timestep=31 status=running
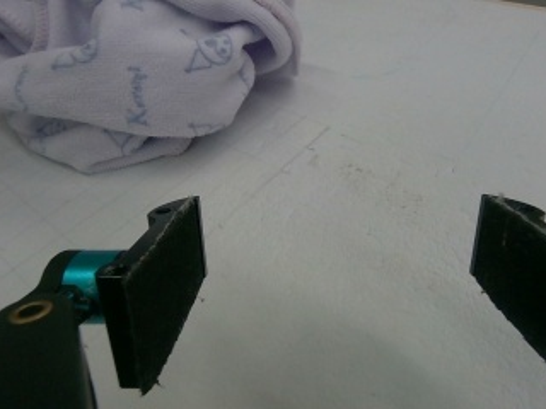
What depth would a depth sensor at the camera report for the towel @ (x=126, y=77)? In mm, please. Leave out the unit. 189
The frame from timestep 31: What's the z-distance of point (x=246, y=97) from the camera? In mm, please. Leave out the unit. 262
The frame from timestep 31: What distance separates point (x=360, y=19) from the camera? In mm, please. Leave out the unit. 344
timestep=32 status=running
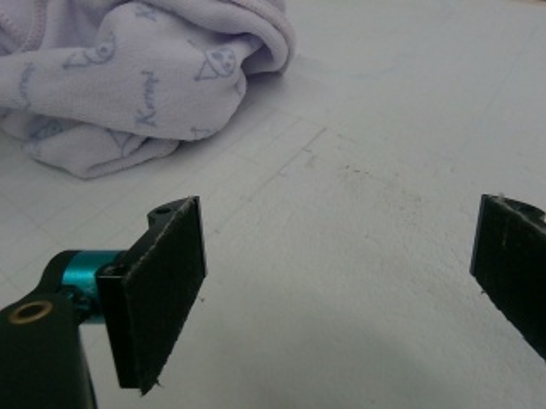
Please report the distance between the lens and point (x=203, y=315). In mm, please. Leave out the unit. 149
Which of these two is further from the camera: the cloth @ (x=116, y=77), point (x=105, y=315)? cloth @ (x=116, y=77)
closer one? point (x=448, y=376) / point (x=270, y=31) point (x=448, y=376)
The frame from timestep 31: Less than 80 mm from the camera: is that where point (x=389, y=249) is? Nope.
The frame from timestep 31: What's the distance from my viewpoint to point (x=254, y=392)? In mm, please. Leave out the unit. 126
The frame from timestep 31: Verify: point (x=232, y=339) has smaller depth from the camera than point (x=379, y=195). Yep.
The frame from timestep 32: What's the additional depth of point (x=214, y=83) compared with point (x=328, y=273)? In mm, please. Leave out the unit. 49
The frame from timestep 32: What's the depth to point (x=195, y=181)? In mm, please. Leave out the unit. 205
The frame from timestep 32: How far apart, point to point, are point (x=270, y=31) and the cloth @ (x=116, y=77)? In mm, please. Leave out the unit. 91
